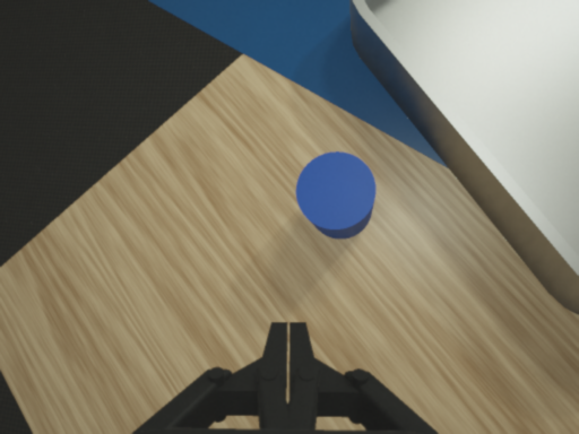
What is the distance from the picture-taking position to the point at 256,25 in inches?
12.43

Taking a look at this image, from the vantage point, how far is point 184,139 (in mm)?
313

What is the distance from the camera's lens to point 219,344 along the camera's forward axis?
0.280m

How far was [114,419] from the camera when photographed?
0.287 metres

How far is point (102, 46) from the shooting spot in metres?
1.432

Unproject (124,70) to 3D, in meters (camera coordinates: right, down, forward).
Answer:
(-0.632, -0.563, 1.394)

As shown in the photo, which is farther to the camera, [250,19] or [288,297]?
[250,19]

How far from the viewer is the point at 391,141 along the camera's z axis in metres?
0.279

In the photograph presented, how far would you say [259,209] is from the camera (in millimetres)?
290

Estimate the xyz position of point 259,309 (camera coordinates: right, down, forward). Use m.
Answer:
(-0.023, 0.071, 0.278)

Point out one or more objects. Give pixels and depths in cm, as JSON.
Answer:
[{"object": "cylinder", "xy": [337, 194], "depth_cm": 21.6}]

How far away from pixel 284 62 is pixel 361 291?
0.197 m

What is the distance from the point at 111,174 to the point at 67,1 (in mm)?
1642

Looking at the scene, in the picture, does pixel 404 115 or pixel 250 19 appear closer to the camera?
pixel 404 115

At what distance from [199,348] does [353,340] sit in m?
0.119

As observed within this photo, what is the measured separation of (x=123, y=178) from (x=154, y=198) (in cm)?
3.6

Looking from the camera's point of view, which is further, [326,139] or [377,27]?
[326,139]

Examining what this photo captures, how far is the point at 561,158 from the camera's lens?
25.1 centimetres
